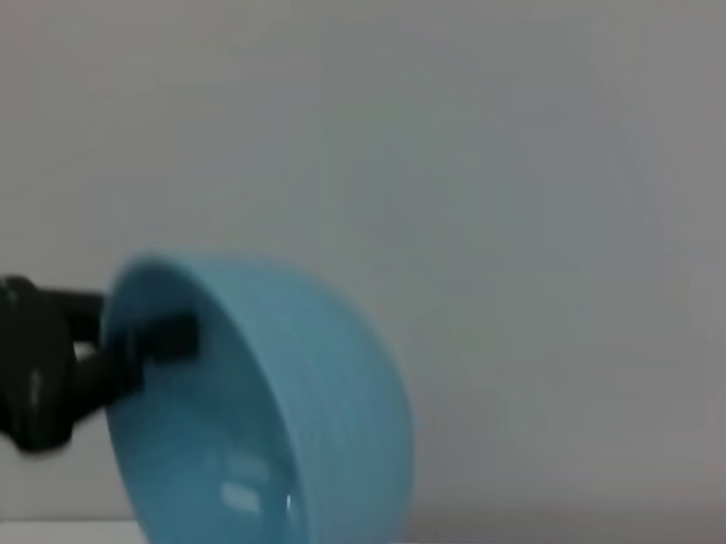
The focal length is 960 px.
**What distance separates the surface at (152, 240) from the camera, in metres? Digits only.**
0.618

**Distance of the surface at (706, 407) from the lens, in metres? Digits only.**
0.485

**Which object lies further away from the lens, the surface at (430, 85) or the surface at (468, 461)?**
surface at (468, 461)

